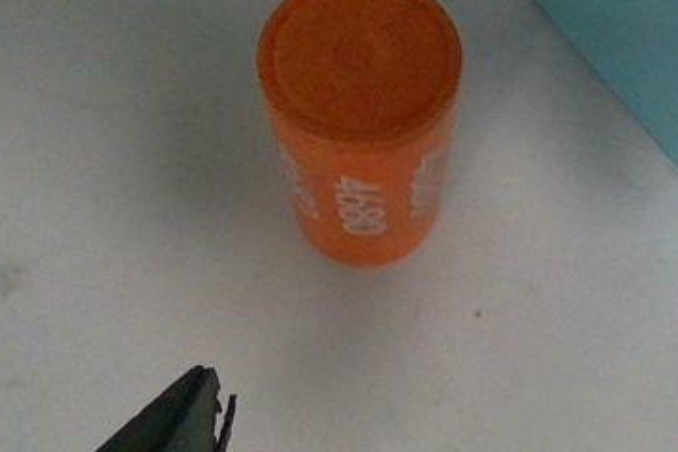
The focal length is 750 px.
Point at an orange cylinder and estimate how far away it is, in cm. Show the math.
Location: (358, 59)
Edge pixels: (272, 119), (451, 119)
Size in the image = 451 − 272 = 179 px
Physical size ≈ 3.9 cm
Distance from the camera = focal length × physical size / size in the image = 750 × 3.9 / 179 = 16.3 cm
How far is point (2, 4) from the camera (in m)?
0.26
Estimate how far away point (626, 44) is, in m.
0.23
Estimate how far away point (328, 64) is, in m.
0.17
